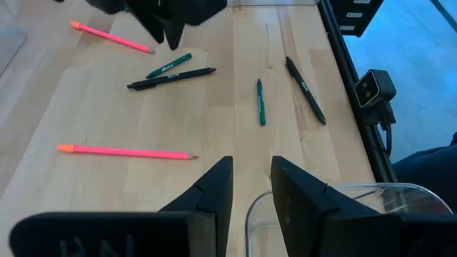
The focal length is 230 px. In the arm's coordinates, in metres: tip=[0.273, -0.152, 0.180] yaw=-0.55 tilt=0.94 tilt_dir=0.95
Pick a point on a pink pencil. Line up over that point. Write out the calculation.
Pink pencil: at (70, 148)
Going straight down, the gripper lands at: (225, 238)
Offset right in the picture: about -0.213 m
Offset up in the picture: about 0.108 m
Picture right, in the arm's axes = (cos(yaw), sin(yaw)) = (cos(-0.55), sin(-0.55)) = (0.853, -0.523)
Picture up, in the arm's axes = (-sin(yaw), cos(yaw)) = (0.523, 0.853)
Move = offset right * picture right + offset up * picture up = -0.213 * (0.853, -0.523) + 0.108 * (0.523, 0.853) = (-0.125, 0.204) m
Target = tip + move = (0.273, -0.152) + (-0.125, 0.204) = (0.148, 0.052) m
Distance to move = sqrt((-0.125)^2 + 0.204^2) = 0.239 m
Lined up before moving (within 0.02 m)? 0.239 >= 0.02, so no
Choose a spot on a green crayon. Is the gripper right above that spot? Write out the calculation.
Green crayon: at (188, 56)
Going straight down, the gripper lands at: (225, 238)
Offset right in the picture: about -0.071 m
Offset up in the picture: about 0.292 m
Picture right, in the arm's axes = (cos(yaw), sin(yaw)) = (cos(-0.55), sin(-0.55)) = (0.853, -0.523)
Picture up, in the arm's axes = (-sin(yaw), cos(yaw)) = (0.523, 0.853)
Move = offset right * picture right + offset up * picture up = -0.071 * (0.853, -0.523) + 0.292 * (0.523, 0.853) = (0.092, 0.286) m
Target = tip + move = (0.273, -0.152) + (0.092, 0.286) = (0.365, 0.134) m
Distance to move = sqrt(0.092^2 + 0.286^2) = 0.300 m
Lined up (within 0.02 m)? 0.300 >= 0.02, so no
